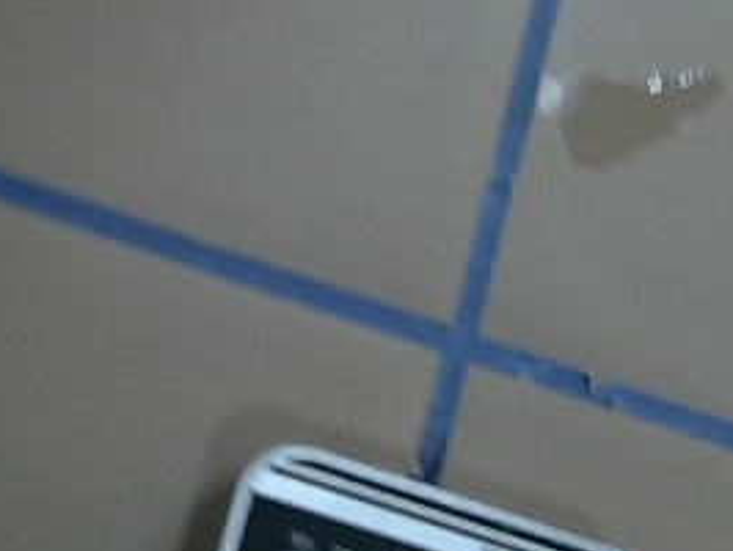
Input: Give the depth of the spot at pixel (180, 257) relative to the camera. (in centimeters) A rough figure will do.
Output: about 43 centimeters
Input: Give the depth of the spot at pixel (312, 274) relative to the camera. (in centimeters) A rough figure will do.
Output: about 45 centimeters
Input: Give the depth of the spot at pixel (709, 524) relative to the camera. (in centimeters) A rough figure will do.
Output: about 48 centimeters
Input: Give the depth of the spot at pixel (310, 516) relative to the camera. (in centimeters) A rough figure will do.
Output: about 41 centimeters
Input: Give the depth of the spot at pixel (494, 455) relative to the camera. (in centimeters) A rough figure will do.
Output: about 46 centimeters
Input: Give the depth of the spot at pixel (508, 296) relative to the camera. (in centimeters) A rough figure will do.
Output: about 47 centimeters
